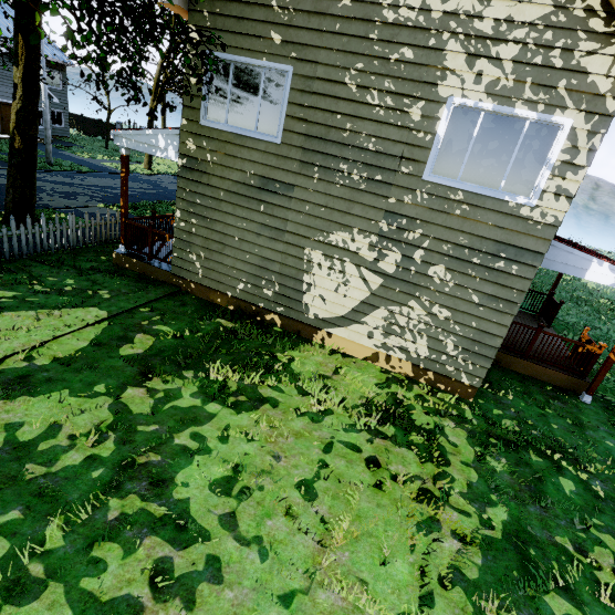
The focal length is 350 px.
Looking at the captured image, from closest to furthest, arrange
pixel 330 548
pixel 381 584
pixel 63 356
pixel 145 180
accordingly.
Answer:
pixel 381 584 < pixel 330 548 < pixel 63 356 < pixel 145 180

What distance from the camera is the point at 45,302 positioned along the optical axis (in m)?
7.60

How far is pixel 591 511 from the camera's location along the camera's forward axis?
5.49m

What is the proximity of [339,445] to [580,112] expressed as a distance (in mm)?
6553

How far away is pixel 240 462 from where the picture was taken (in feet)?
16.1

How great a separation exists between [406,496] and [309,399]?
2.26 metres

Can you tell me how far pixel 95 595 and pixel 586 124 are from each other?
8.77 metres

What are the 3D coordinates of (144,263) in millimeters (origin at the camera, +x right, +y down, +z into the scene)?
(-4437, -1194, 9769)

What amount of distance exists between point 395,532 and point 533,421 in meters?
4.73

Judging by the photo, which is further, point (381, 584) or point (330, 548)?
point (330, 548)

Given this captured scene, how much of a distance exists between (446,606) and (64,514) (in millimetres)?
4262

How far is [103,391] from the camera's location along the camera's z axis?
568 centimetres

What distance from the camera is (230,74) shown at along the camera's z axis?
7.35 meters

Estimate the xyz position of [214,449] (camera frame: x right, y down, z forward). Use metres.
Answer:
(-1.30, 1.99, 5.00)

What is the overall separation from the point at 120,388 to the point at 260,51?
6.80m

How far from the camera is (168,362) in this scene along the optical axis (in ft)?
21.8

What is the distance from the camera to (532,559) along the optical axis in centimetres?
432

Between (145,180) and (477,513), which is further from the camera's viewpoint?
(145,180)

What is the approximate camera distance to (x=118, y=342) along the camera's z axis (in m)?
6.91

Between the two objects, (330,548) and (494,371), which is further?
(494,371)

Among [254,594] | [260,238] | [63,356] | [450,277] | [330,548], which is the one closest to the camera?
[254,594]

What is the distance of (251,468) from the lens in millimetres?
4935

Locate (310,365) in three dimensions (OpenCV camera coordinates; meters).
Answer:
(0.06, 1.16, 7.07)
